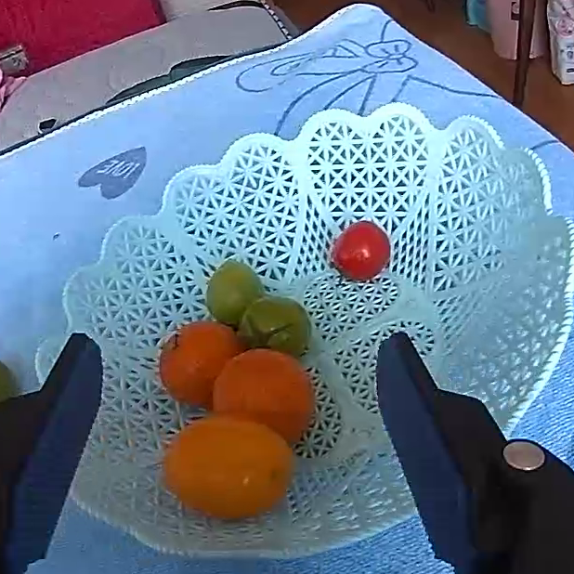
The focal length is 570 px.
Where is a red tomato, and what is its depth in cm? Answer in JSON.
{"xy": [361, 249], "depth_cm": 25.5}
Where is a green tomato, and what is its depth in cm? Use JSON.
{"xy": [279, 324], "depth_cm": 23.0}
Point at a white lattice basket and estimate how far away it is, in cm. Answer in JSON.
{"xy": [480, 279], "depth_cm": 21.8}
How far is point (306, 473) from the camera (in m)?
0.197
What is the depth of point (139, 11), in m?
2.998
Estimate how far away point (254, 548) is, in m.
0.132
